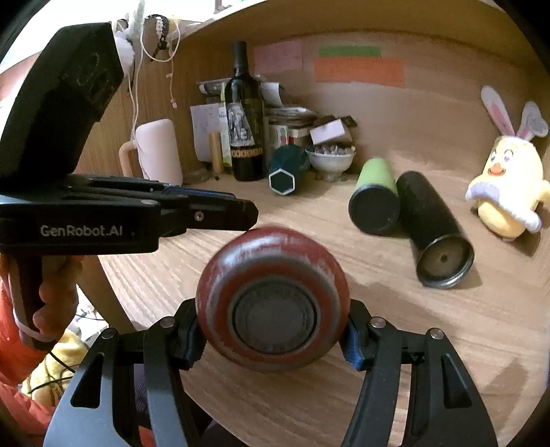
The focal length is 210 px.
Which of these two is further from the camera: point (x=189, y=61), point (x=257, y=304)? Point (x=189, y=61) is the more distant one.
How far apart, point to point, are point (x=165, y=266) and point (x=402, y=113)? Around 49.4 cm.
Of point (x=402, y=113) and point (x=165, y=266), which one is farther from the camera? Point (x=402, y=113) lies farther out.
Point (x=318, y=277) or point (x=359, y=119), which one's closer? Going with point (x=318, y=277).
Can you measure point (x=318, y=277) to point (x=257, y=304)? My estimate is 2.3 cm.
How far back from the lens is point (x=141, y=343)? The depth is 6.4 cm.
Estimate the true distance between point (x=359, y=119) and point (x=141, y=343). Somewhere around 50.5 cm.
